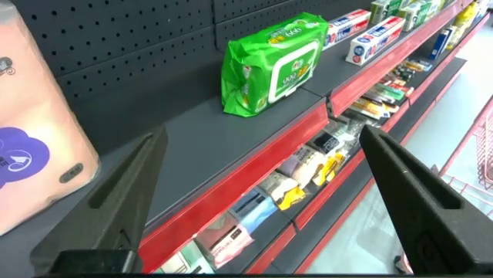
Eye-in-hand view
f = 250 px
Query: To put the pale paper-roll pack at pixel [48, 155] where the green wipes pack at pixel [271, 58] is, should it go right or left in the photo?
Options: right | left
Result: right
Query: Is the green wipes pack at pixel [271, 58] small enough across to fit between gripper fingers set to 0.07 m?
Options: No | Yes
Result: No
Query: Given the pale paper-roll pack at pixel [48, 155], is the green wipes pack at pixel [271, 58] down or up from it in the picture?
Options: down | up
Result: up
